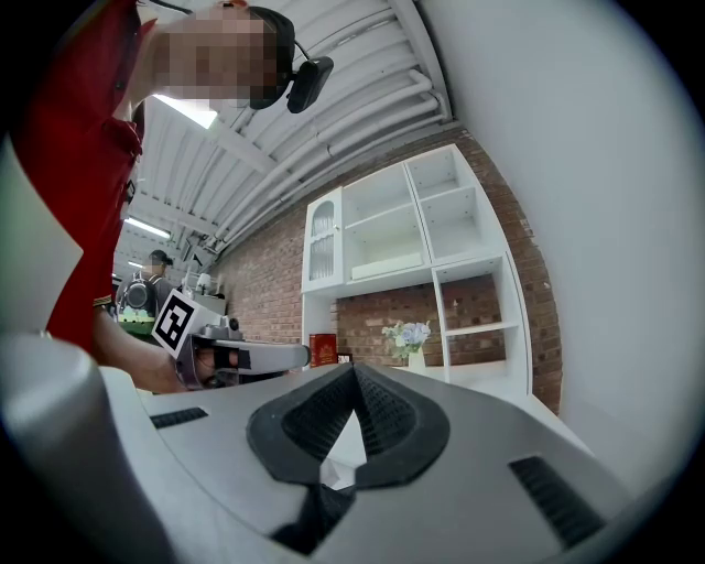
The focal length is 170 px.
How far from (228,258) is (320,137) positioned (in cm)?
285.1

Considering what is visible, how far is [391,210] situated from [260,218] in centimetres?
204.4

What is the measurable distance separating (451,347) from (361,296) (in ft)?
2.032

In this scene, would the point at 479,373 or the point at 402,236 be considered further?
the point at 402,236

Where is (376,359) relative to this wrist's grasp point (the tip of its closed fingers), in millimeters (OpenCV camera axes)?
(140, 442, 846)

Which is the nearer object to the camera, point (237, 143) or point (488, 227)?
point (488, 227)

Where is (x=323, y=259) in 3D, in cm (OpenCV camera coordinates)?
(-17.5, -10.9, 92.4)

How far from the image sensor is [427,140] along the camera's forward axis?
1149 mm

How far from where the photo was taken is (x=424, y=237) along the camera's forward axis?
0.664 meters

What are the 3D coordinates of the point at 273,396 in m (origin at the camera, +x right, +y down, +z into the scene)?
(-0.033, 0.048, 0.056)

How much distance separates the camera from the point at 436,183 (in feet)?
3.044

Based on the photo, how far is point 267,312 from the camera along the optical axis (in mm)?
1654

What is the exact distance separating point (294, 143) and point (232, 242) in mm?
2213

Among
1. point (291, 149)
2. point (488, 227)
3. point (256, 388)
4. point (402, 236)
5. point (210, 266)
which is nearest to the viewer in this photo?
point (256, 388)

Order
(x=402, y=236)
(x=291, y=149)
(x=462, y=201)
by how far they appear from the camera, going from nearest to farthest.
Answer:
(x=462, y=201), (x=402, y=236), (x=291, y=149)

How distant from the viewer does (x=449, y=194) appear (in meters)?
0.652

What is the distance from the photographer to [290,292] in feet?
4.999

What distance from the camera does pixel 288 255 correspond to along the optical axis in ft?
5.542

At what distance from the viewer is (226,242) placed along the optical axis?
2509mm

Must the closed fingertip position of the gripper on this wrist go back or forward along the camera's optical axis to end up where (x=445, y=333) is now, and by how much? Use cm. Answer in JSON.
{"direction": "forward", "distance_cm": 43.3}

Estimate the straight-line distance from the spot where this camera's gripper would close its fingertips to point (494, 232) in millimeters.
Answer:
750

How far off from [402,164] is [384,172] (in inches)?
4.46

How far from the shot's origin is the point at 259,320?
66.89 inches

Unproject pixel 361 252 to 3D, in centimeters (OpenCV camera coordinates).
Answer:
(4.7, -16.0, 101.9)

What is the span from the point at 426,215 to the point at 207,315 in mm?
921

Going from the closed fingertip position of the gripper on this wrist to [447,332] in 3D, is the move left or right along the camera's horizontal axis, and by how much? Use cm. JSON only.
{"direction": "right", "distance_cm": 34.3}

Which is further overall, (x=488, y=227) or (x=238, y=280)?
(x=238, y=280)
